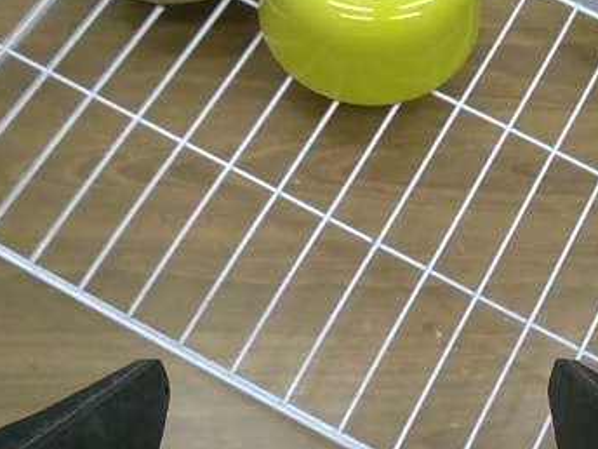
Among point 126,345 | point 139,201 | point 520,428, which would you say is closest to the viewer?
point 520,428

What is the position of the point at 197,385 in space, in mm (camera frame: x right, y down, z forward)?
(-50, 80, 342)

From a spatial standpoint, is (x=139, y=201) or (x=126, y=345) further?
(x=139, y=201)

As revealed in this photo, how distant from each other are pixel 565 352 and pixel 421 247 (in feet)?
0.305

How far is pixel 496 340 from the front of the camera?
338 millimetres

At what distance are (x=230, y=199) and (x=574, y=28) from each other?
0.228 meters

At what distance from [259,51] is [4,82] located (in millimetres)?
143

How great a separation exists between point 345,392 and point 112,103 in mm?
204

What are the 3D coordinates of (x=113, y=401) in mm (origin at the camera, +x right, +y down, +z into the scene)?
(-34, 32, 126)

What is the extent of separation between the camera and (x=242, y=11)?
417 mm

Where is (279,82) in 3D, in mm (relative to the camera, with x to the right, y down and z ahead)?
(-10, -80, 402)

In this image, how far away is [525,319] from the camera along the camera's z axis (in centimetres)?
33.9

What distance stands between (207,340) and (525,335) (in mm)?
162

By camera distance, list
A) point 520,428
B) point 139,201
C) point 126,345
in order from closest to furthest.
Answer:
1. point 520,428
2. point 126,345
3. point 139,201

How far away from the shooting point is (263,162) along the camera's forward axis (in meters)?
0.383

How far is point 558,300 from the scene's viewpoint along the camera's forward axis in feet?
1.128

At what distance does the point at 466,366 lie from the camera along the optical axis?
334mm

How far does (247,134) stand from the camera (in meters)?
0.381

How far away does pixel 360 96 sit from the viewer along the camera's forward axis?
33.6 centimetres

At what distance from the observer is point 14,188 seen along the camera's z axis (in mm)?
384

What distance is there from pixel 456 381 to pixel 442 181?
0.111 m

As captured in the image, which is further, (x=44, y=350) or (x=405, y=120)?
(x=405, y=120)

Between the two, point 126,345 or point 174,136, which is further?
point 174,136
